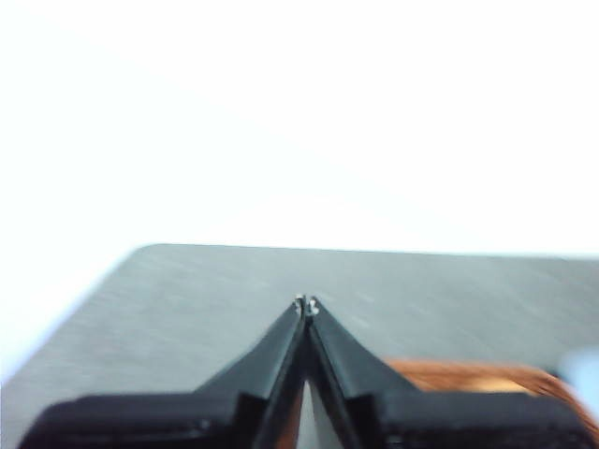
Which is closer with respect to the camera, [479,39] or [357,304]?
[357,304]

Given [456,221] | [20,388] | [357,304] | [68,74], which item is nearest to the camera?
[20,388]

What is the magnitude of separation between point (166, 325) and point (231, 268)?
19.1cm

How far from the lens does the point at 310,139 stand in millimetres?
770

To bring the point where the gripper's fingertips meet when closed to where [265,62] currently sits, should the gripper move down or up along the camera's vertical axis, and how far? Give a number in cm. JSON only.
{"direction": "up", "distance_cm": 30.2}

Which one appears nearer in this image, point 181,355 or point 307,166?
point 181,355

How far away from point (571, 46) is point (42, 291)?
1029 millimetres

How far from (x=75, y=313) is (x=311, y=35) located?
561 millimetres

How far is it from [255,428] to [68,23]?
32.00 inches

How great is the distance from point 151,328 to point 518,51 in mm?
733

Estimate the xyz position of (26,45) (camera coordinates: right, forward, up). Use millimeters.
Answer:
(-459, 697, 295)

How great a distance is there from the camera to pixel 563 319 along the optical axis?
0.64 m

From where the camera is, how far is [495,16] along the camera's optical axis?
0.71m

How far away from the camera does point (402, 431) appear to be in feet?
0.17

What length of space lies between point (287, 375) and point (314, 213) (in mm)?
738

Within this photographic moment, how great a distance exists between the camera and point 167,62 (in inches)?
28.09

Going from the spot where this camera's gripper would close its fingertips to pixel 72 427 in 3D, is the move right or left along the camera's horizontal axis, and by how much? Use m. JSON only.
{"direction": "left", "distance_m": 0.028}

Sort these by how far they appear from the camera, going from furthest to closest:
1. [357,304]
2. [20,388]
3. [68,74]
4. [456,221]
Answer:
[456,221] → [68,74] → [357,304] → [20,388]

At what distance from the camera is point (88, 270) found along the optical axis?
2.642 feet

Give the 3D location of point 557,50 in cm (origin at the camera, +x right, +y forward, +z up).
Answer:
(42.9, 73.0, 29.9)

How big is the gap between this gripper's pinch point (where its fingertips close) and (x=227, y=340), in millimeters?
455

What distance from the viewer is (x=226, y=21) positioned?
2.280ft

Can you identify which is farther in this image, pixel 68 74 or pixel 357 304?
pixel 68 74

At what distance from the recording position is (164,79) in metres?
0.72

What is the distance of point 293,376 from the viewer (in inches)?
3.81

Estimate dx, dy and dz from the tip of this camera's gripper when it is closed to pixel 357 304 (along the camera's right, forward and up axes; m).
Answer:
(0.079, 0.520, -0.095)

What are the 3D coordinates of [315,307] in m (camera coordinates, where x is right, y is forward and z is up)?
(0.003, 0.122, -0.024)
